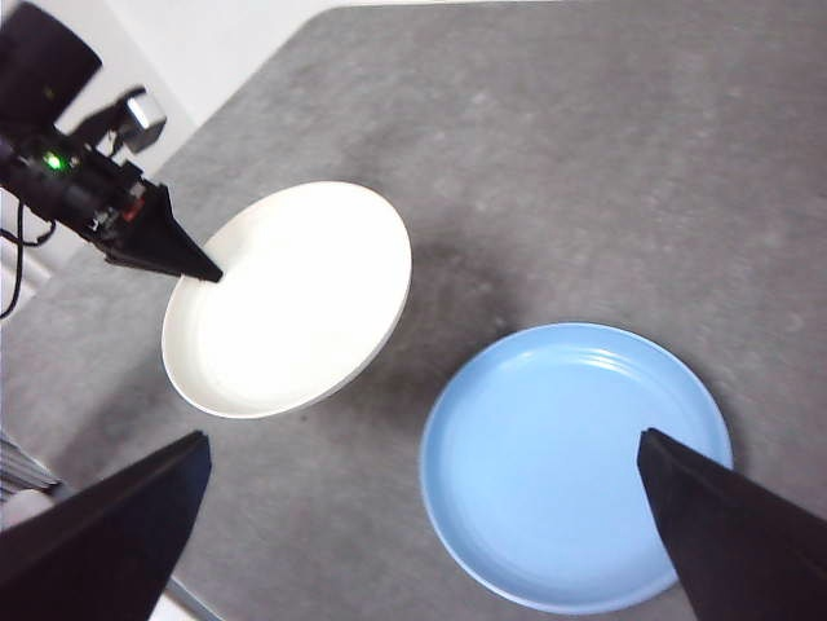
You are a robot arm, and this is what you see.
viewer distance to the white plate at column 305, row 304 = 17.2 in
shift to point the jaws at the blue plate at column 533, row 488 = right 2.9 in, down 7.3 in
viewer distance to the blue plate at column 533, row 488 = 15.7 in
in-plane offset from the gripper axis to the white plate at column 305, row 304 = left 3.5 in, down 3.3 in
